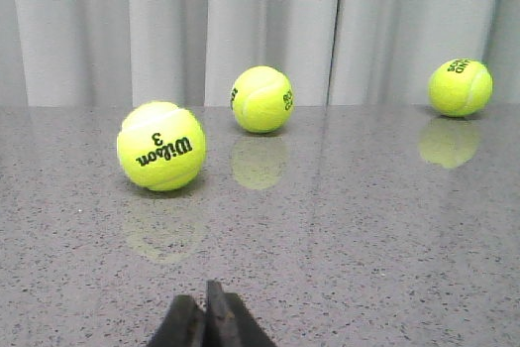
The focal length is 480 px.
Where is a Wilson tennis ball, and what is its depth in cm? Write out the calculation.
Pixel: (462, 84)
Edge pixels: (460, 58), (460, 116)
Size in the image = 116 - 58 = 58 px
True size ~ 6.5 cm
Depth = focal length * true size / size in the image = 480 * 6.5 / 58 = 53.8 cm
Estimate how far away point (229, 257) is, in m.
0.30
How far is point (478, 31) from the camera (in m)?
0.63
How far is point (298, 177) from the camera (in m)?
0.42
